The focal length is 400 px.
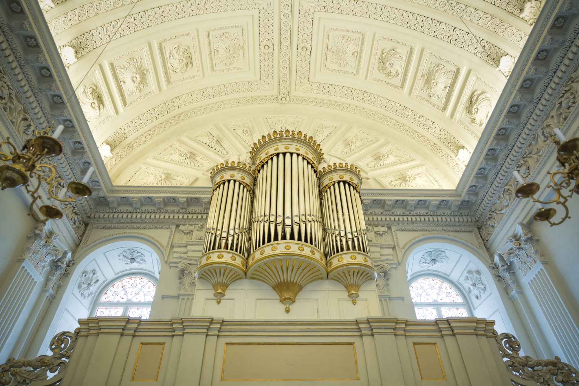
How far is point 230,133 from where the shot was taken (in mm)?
10258

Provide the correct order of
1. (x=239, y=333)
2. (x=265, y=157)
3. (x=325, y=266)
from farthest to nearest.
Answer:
1. (x=265, y=157)
2. (x=325, y=266)
3. (x=239, y=333)

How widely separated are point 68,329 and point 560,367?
802cm

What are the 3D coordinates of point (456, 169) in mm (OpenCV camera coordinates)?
(3826, -545, 9211)

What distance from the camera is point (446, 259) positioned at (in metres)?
8.78

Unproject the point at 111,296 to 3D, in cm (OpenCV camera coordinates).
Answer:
(-384, 223, 865)

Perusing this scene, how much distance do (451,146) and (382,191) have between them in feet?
6.84

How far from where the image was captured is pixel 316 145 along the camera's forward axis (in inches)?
319

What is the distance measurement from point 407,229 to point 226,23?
6.28 m

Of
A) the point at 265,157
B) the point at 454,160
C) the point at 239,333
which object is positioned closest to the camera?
the point at 239,333

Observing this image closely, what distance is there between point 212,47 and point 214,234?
5270 millimetres

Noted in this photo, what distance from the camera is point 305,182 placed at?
6.98 meters

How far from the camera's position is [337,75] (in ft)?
33.7

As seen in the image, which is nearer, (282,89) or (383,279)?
(383,279)

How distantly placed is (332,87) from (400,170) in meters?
2.79

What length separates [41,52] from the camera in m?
5.98

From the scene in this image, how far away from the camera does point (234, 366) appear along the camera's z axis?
4.71 meters

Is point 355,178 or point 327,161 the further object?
point 327,161

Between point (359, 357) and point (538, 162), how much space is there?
454cm

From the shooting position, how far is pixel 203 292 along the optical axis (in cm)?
612

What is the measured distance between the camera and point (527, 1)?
7145 mm

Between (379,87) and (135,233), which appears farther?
(379,87)

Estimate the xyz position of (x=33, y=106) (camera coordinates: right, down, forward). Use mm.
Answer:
(-4089, -1382, 6406)
